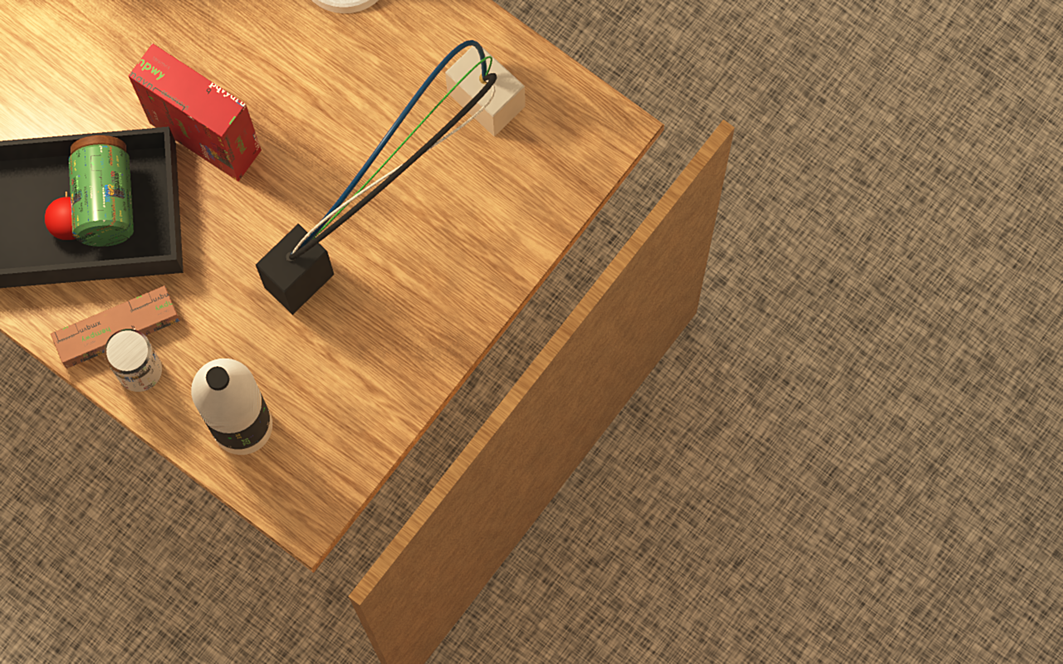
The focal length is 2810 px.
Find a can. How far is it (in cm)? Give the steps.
Pixel: (133, 359)
Edges: (113, 372), (153, 348)
Size in the image = √((153 - 113)² + (372 - 348)²) = 47 px
True size ≈ 6.5 cm
Depth = focal length × true size / size in the image = 2810 × 6.5 / 47 = 388.6 cm
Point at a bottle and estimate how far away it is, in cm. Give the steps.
Pixel: (232, 406)
Edges: (204, 420), (260, 392)
Size in the image = √((260 - 204)² + (420 - 392)²) = 63 px
True size ≈ 8.4 cm
Depth = focal length × true size / size in the image = 2810 × 8.4 / 63 = 374.7 cm
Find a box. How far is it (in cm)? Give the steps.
Pixel: (112, 320)
Edges: (57, 351), (172, 303)
Size in the image = √((172 - 57)² + (351 - 303)²) = 125 px
True size ≈ 17.7 cm
Depth = focal length × true size / size in the image = 2810 × 17.7 / 125 = 397.9 cm
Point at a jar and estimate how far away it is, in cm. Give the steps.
Pixel: (100, 191)
Edges: (97, 135), (103, 246)
Size in the image = √((103 - 97)² + (246 - 135)²) = 111 px
True size ≈ 15.9 cm
Depth = focal length × true size / size in the image = 2810 × 15.9 / 111 = 402.5 cm
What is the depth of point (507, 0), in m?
5.16
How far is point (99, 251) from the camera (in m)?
4.10
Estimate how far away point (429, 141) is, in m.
3.82
